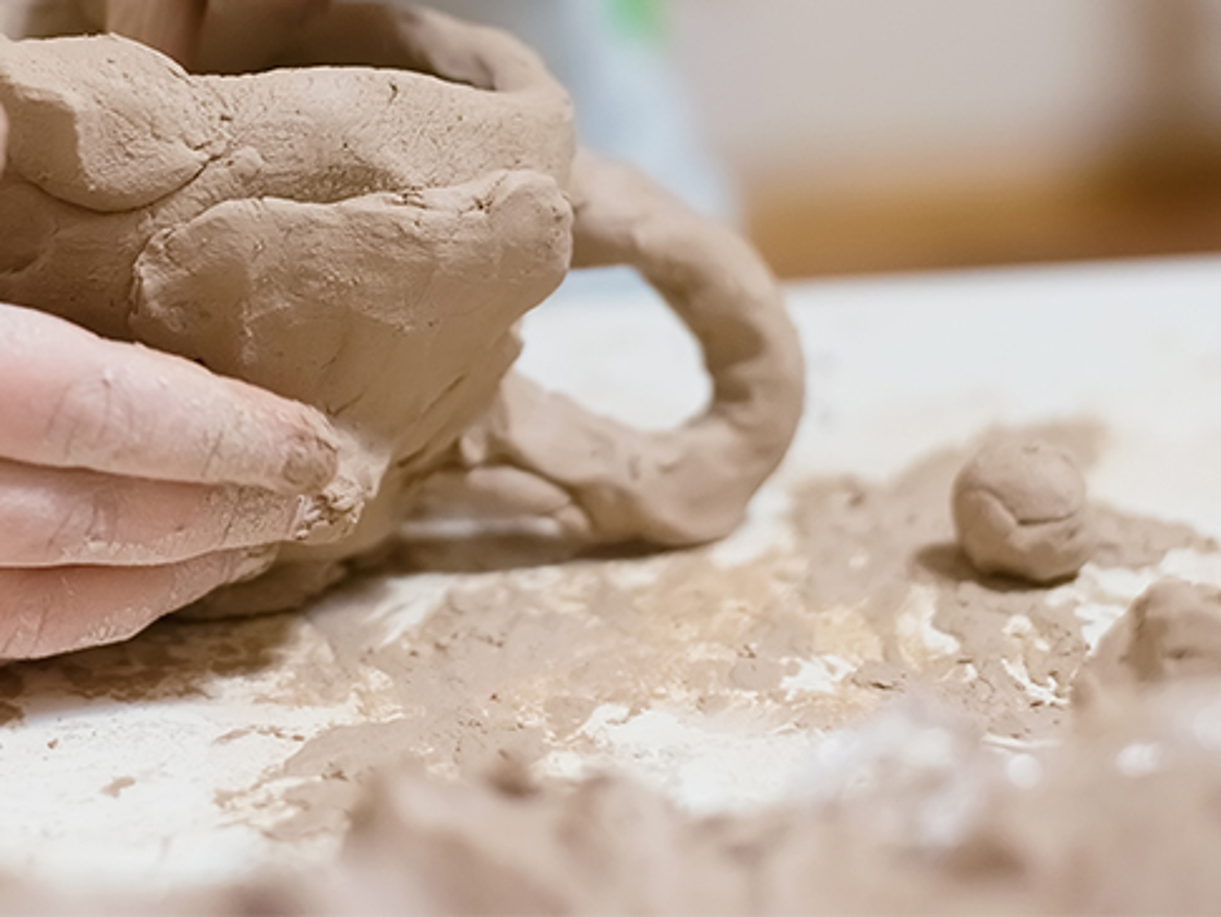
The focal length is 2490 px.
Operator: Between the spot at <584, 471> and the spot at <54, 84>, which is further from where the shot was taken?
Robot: The more distant is the spot at <584, 471>.
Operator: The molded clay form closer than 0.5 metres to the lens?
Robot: Yes
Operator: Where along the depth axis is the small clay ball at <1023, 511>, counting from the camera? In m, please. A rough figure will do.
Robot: Approximately 0.41 metres.
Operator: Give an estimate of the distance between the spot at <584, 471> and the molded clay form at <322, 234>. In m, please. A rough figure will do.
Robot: Close to 0.09 metres.
